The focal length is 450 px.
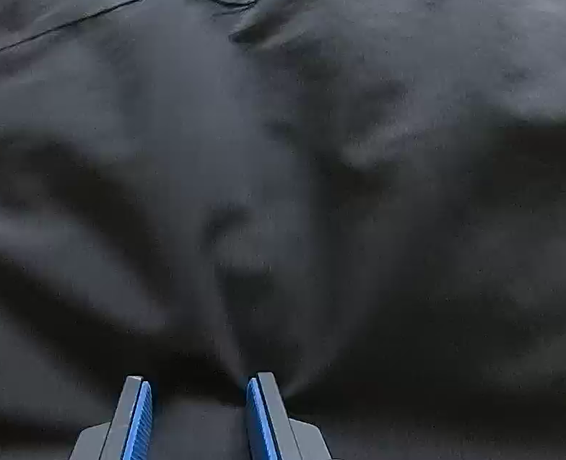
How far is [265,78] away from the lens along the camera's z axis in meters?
0.15

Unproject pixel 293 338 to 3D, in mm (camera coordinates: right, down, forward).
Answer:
(3, 27, 111)

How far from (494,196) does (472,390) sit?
0.170 feet

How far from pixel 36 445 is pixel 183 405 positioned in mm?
43

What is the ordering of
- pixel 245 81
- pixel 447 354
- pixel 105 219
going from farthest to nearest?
pixel 245 81 → pixel 105 219 → pixel 447 354

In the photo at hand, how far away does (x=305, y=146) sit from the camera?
0.441ft

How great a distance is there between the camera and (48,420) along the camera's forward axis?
98 millimetres

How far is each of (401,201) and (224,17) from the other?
105 mm

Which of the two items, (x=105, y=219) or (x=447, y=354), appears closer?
(x=447, y=354)

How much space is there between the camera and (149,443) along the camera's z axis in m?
0.10

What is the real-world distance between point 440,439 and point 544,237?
60 mm

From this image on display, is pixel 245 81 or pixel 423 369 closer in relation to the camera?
pixel 423 369

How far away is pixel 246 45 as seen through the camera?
0.16 m

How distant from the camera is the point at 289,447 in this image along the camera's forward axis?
3.19 inches

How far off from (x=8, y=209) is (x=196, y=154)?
0.06 meters

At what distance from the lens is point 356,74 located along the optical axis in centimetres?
13.8

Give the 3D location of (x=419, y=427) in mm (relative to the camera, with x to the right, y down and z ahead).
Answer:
(36, 48, 101)

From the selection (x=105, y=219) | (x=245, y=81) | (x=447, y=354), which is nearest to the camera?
(x=447, y=354)

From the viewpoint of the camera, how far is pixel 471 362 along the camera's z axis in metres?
0.10

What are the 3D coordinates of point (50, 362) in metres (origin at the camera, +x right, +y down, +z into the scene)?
(-0.063, 0.036, 0.107)

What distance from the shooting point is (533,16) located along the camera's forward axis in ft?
0.46

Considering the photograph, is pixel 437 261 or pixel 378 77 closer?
pixel 437 261

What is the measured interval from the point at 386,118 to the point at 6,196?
0.12 m
